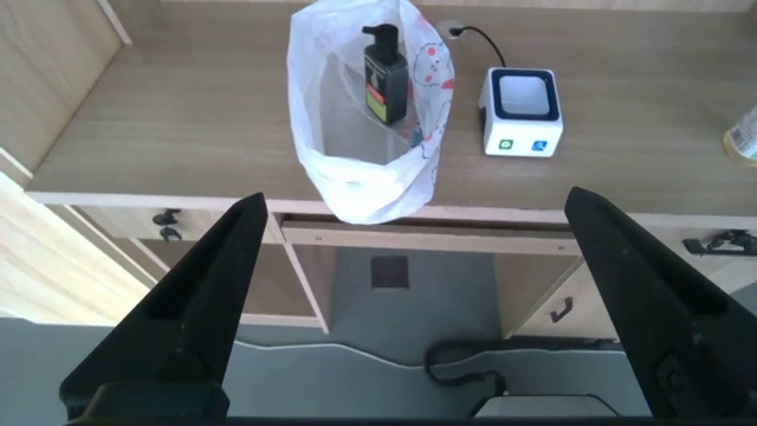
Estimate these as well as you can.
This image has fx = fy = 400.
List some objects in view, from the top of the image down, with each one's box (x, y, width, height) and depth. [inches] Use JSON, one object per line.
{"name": "white plastic bag", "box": [287, 0, 167, 224], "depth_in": 16.4}
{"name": "black pump bottle", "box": [362, 24, 46, 100], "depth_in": 20.1}

